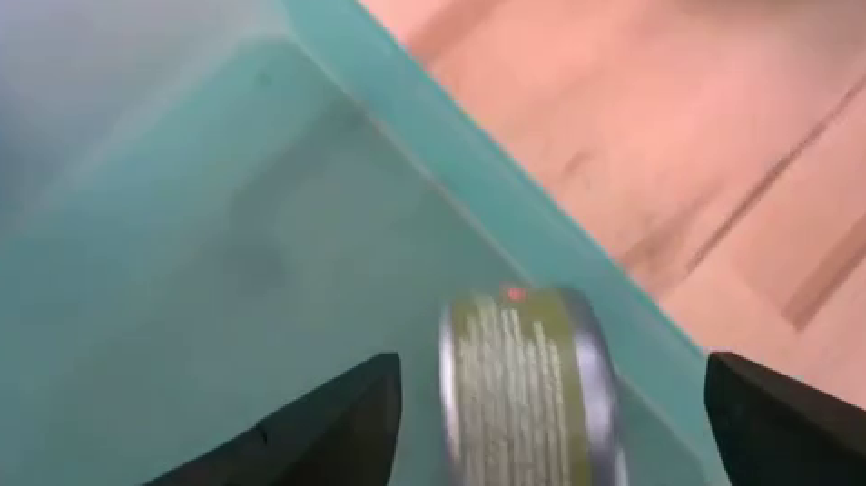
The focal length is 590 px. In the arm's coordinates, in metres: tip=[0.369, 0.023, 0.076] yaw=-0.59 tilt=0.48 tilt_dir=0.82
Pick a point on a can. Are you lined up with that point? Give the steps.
Can: at (527, 430)
Spot straight below the gripper: (549, 372)
Error right in the picture ≈ -0.005 m
Error up in the picture ≈ -0.011 m
Picture right, in the arm's axes = (cos(yaw), sin(yaw)) = (cos(-0.59), sin(-0.59)) = (0.831, -0.556)
Picture up, in the arm's axes = (-sin(yaw), cos(yaw)) = (0.556, 0.831)
Move = error right · picture right + error up · picture up = -0.005 · (0.831, -0.556) + (-0.011) · (0.556, 0.831) = (-0.010, -0.006) m
Target = tip + move = (0.369, 0.023) + (-0.010, -0.006) = (0.359, 0.017) m
Length of the move = √((-0.010)² + (-0.006)²) = 0.012 m
Lined up (within 0.02 m)? 0.012 < 0.02, so yes
